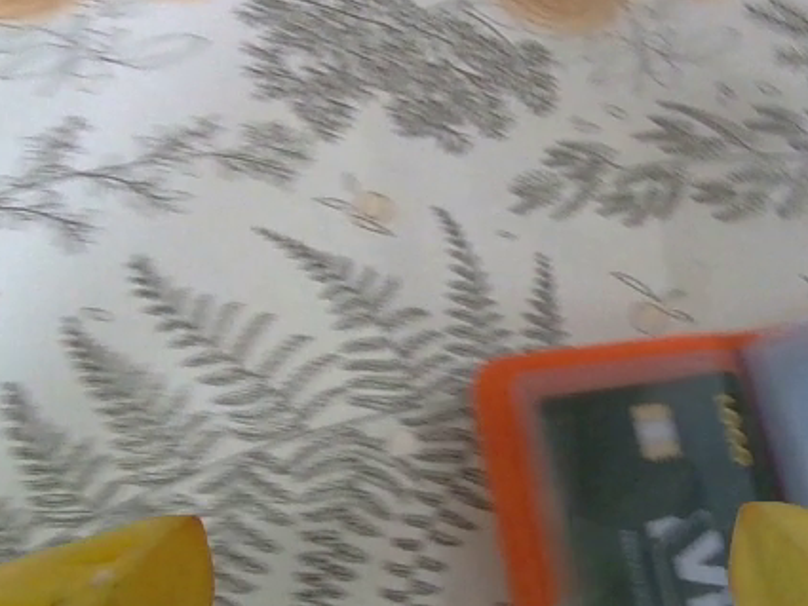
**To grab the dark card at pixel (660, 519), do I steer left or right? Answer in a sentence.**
From the hand's current position, the dark card at pixel (660, 519) is to the right.

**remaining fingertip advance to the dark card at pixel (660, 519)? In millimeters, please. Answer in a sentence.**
For the fingertips to be even with the dark card at pixel (660, 519), the arm must advance 43 mm.

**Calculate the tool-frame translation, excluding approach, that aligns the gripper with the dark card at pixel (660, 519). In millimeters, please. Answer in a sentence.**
The sideways and vertical offset from the gripper's axis to the dark card at pixel (660, 519) is 39 mm to the right and 38 mm down.

